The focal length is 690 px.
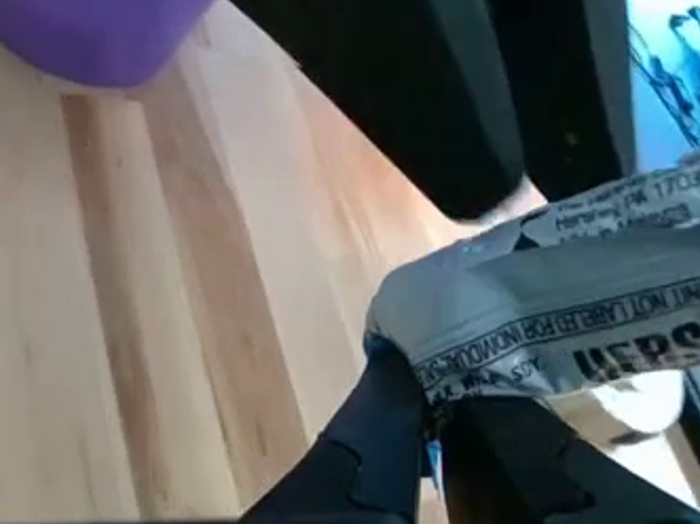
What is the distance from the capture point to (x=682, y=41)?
358.2 cm

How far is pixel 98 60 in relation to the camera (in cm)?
35.9

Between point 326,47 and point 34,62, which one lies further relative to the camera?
point 34,62

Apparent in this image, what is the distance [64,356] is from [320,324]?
13.5cm

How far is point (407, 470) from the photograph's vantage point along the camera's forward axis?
67 mm

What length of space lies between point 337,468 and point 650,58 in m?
3.68

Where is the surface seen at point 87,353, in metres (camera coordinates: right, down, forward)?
(-0.116, 0.041, 0.307)

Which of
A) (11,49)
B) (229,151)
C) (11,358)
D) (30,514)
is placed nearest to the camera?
(30,514)

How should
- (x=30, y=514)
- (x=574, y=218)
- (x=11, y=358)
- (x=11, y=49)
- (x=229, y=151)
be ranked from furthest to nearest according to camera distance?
(x=229, y=151) > (x=11, y=49) > (x=11, y=358) > (x=30, y=514) > (x=574, y=218)

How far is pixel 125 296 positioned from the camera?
329 millimetres

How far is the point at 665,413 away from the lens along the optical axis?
0.45 metres

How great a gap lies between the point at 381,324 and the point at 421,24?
0.04 metres

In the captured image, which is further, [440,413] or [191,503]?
[191,503]

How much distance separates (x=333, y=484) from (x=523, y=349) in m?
0.04

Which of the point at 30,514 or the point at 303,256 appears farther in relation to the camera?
the point at 303,256

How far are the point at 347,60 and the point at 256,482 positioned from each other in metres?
0.27

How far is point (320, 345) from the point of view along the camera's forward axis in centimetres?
37.6

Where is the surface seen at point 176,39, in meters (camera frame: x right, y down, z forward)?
(-0.094, -0.122, 0.377)

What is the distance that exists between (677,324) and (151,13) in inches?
12.43

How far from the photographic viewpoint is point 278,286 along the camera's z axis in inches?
14.95

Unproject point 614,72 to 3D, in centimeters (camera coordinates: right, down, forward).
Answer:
(3.6, -2.6, 9.1)

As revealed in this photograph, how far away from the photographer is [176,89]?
1.335ft

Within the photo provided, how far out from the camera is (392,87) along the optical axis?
0.09m
